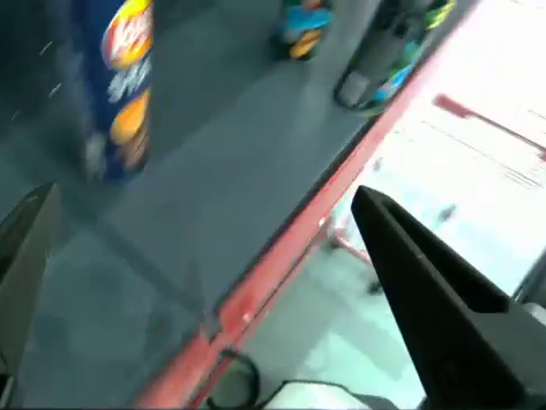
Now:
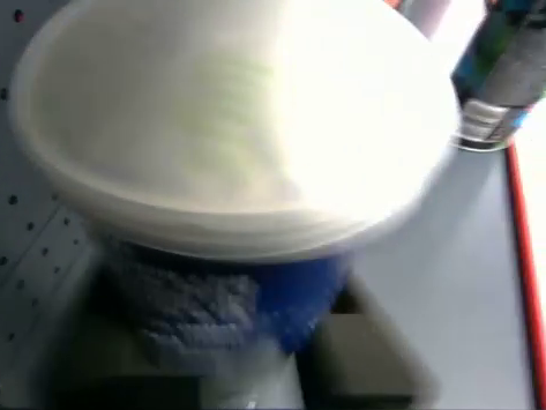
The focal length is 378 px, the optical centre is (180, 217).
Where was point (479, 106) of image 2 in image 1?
[354, 78]
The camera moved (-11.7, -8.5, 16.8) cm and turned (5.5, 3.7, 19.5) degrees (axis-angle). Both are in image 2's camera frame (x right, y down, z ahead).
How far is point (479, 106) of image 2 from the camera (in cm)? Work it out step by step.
Same point in image 1: (354, 78)
Lens distortion: small
Corrected for the turn = (354, 78) rotated by (-5.5, -3.7, -19.5) degrees = (274, 77)
Shift in x = 274 - 479 = -205 px
Pixels from centre = 274 - 180 = 94 px
Depth = (focal length * move right - pixels from centre * move ahead) / shift = (378 * (-11.7) - 94 * 16.8) / (-205) = (-4422.6 - 1579.2) / (-205) = -6001.8 / (-205) = 29.3 cm
